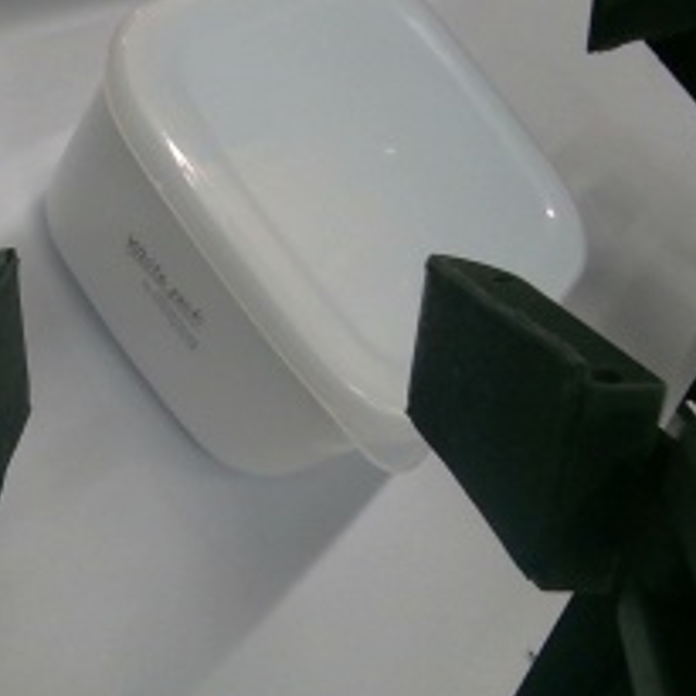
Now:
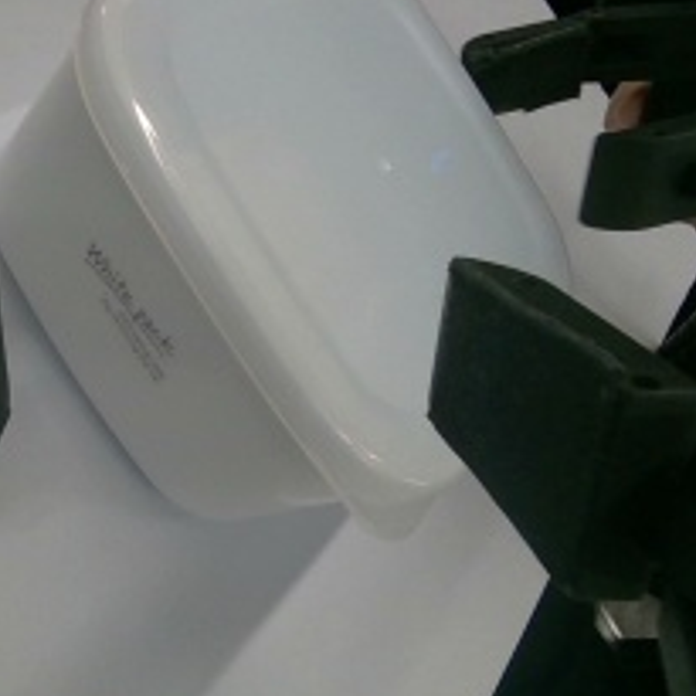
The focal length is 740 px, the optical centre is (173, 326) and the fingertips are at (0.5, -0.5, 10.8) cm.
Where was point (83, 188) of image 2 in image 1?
[122, 193]
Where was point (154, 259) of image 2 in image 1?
[183, 247]
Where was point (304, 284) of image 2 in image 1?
[314, 260]
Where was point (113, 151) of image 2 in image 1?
[142, 161]
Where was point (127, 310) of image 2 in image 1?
[162, 289]
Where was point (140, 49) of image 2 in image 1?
[161, 75]
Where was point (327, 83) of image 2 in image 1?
[333, 85]
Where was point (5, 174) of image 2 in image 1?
[59, 183]
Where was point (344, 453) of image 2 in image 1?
[360, 405]
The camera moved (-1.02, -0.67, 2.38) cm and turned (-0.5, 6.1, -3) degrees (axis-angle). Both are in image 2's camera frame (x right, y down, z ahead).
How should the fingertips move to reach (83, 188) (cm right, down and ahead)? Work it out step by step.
Match in image 1: (122, 193)
Lens distortion: small
Corrected for the turn = (122, 193) rotated by (0.5, -6.1, 3) degrees = (49, 180)
Parallax in x = 49 - 83 = -34 px
Pixels from centre = 49 - 173 = -124 px
Depth = (focal length * move right - pixels from centre * move ahead) / parallax = (740 * (-1.02) - (-124) * 2.38) / (-34) = (-754.8 - (-295.12)) / (-34) = -459.68 / (-34) = 13.5 cm
Right of the camera = (x - centre x) * depth / focal length = (83 - 173) * 13.5 / 740 = -1.6 cm
Down from the camera = (y - centre y) * depth / focal length = (188 - 326) * 13.5 / 740 = -2.5 cm
Offset = (right, down, depth) - fingertips = (-1.6, -2.5, 13.5) - (0.5, -0.5, 10.8) = (-2.1, -2.0, 2.7) cm
Between the fingers? no
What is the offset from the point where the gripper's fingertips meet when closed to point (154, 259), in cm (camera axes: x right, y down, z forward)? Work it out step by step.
Match in image 1: (183, 247)
Lens distortion: small
Corrected for the turn = (183, 247) rotated by (0.5, -6.1, 3) degrees = (108, 239)
Parallax in x = 108 - 154 = -46 px
Pixels from centre = 108 - 173 = -65 px
Depth = (focal length * move right - pixels from centre * move ahead) / parallax = (740 * (-1.02) - (-65) * 2.38) / (-46) = (-754.8 - (-154.7)) / (-46) = -600.1 / (-46) = 13.0 cm
Right of the camera = (x - centre x) * depth / focal length = (154 - 173) * 13.0 / 740 = -0.3 cm
Down from the camera = (y - centre y) * depth / focal length = (259 - 326) * 13.0 / 740 = -1.2 cm
Offset = (right, down, depth) - fingertips = (-0.3, -1.2, 13.0) - (0.5, -0.5, 10.8) = (-0.8, -0.7, 2.2) cm
Between the fingers? no
